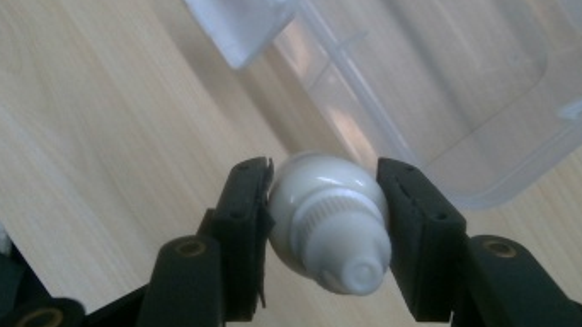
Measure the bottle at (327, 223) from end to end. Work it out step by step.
True size ≈ 2.6 cm
Edges: (273, 223), (387, 223)
Size in the image = 387 − 273 = 114 px
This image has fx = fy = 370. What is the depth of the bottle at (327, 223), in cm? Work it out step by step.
Distance = focal length × true size ÷ size in the image = 370 × 2.6 ÷ 114 = 8.4 cm
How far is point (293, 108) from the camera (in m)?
0.259
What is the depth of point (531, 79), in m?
0.281
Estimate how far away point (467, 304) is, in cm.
6.9
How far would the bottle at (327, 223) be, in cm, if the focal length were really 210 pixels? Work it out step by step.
Distance = focal length × true size ÷ size in the image = 210 × 2.6 ÷ 114 = 4.8 cm
